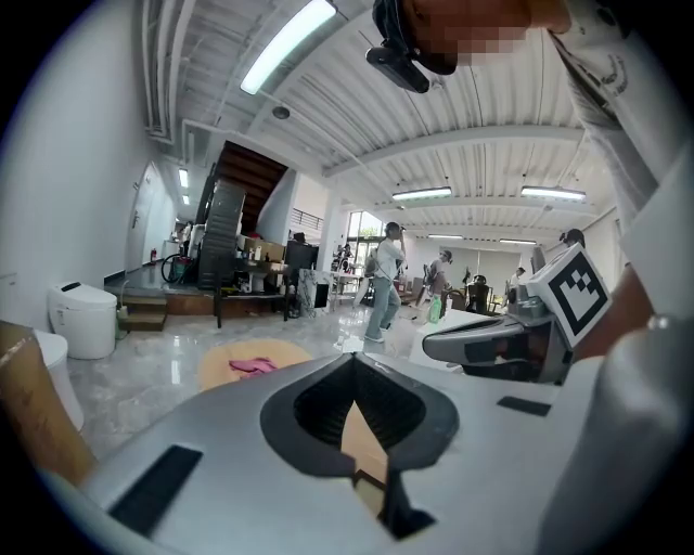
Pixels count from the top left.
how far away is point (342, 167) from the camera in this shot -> 2644 millimeters
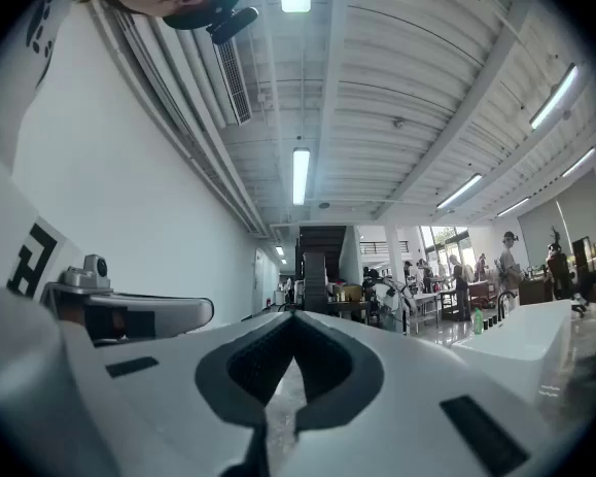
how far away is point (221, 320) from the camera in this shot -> 2187 millimeters
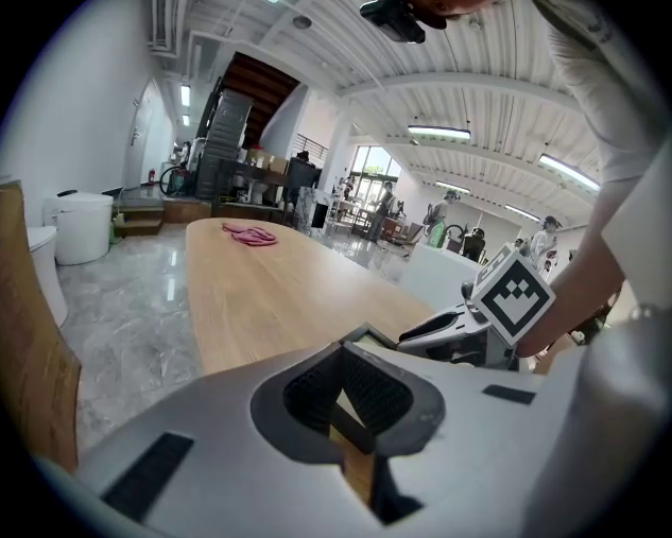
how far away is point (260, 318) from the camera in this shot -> 219 millimeters
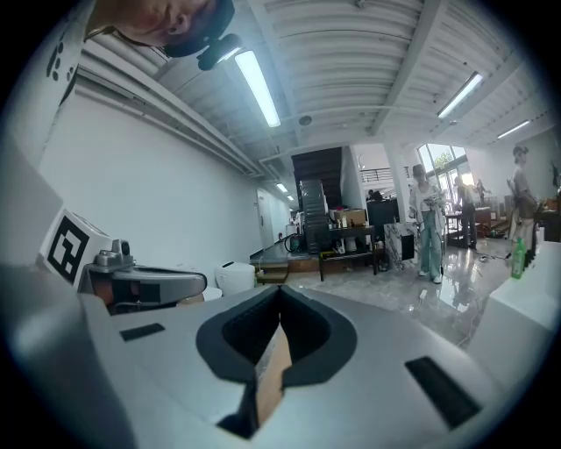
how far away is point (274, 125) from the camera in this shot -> 1653 millimeters
